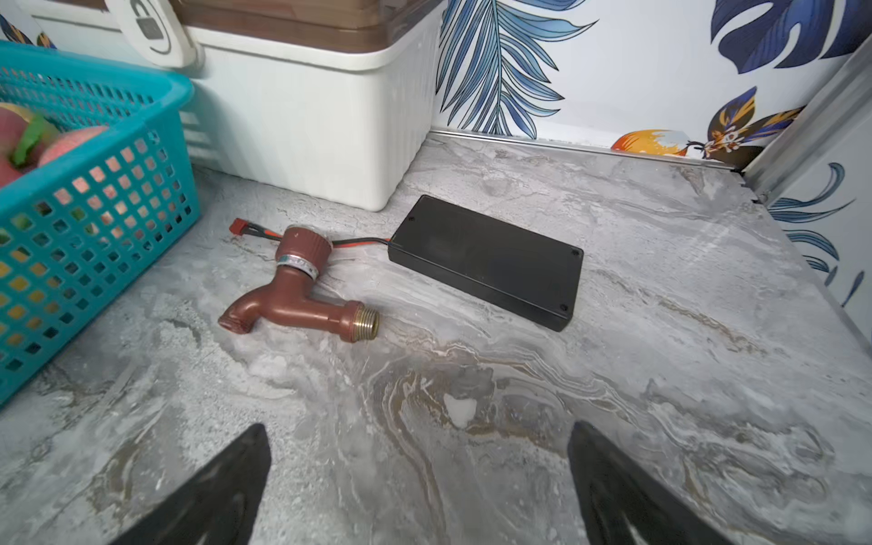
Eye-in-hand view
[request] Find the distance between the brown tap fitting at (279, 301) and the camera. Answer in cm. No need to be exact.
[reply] 21 centimeters.
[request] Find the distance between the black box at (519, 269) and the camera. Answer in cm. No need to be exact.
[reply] 23 centimeters.
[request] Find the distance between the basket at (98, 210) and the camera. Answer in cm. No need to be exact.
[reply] 19 centimeters.
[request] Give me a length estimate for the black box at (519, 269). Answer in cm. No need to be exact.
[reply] 14 centimeters.
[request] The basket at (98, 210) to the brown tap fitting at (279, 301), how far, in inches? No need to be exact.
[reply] 5 inches.
